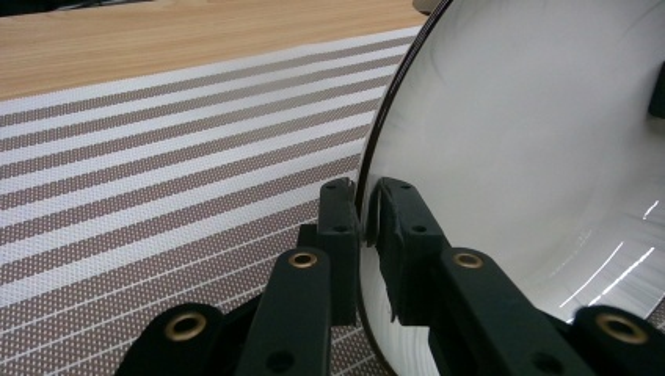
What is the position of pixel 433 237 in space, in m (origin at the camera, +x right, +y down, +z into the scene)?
(0.023, 0.011, 0.076)

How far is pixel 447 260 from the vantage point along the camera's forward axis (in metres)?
0.072

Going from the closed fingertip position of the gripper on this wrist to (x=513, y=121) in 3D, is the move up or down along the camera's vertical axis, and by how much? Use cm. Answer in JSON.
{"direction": "up", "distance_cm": 3.6}

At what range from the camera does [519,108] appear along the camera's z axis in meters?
0.143

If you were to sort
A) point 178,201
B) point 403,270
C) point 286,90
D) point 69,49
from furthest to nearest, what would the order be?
1. point 286,90
2. point 69,49
3. point 178,201
4. point 403,270

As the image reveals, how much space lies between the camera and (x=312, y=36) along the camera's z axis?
40.6 centimetres

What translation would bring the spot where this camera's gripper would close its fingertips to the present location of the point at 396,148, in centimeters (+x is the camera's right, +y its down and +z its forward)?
(1.3, -2.2, 0.7)

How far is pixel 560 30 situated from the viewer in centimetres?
12.6

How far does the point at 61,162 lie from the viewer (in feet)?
0.627

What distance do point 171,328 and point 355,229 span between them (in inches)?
1.74

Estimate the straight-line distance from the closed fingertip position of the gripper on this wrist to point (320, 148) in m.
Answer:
0.178

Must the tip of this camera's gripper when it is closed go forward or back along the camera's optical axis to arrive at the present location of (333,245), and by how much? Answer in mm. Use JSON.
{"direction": "back", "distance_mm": 34}

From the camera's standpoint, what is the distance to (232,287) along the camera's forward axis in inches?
7.01

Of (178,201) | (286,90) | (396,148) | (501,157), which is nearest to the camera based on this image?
(396,148)

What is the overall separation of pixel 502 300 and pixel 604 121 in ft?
0.506

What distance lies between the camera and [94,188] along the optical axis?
187mm

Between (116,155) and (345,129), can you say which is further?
(345,129)

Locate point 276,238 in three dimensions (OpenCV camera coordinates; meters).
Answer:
(-0.034, 0.031, 0.208)

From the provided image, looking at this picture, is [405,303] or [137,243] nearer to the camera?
[405,303]

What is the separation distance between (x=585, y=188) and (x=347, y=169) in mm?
159

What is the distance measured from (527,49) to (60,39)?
0.321 metres

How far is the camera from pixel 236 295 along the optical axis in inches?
6.91

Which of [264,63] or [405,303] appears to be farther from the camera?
[264,63]

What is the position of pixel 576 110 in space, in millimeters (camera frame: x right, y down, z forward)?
(113, -36, 156)

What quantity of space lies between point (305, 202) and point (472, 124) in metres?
0.130

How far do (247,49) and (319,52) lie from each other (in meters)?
0.081

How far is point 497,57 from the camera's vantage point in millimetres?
121
